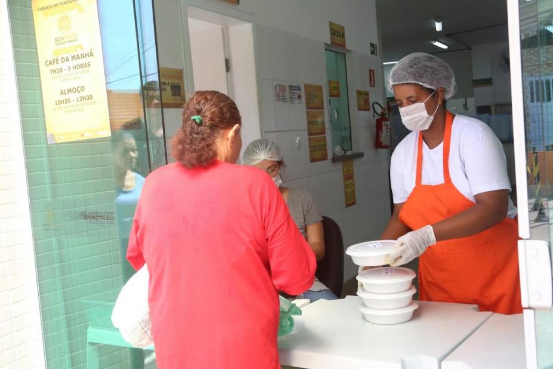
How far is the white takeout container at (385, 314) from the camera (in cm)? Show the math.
Opposite edges: (359, 311), (418, 306)
True size: about 19.1 cm
Apparent size = sqrt((418 - 359)^2 + (311 - 306)^2) = 59 px
Focal length: about 570 px
Depth = focal length * true size / apparent size = 570 * 19.1 / 59 = 184.5 cm
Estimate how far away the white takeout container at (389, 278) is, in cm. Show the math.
Opposite edges: (356, 278), (415, 278)
True size: about 18.8 cm
Apparent size = 415 - 356 = 59 px
Depth = focal length * true size / apparent size = 570 * 18.8 / 59 = 181.6 cm
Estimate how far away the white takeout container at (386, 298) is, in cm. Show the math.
Opposite edges: (357, 294), (416, 289)
True size: about 19.1 cm
Apparent size = sqrt((416 - 357)^2 + (294 - 289)^2) = 59 px
Depth = focal length * true size / apparent size = 570 * 19.1 / 59 = 184.5 cm
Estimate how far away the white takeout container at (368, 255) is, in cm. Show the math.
Opposite edges: (345, 251), (398, 247)
True size: about 16.6 cm
Apparent size = sqrt((398 - 345)^2 + (251 - 247)^2) = 53 px
Depth = focal length * true size / apparent size = 570 * 16.6 / 53 = 178.5 cm
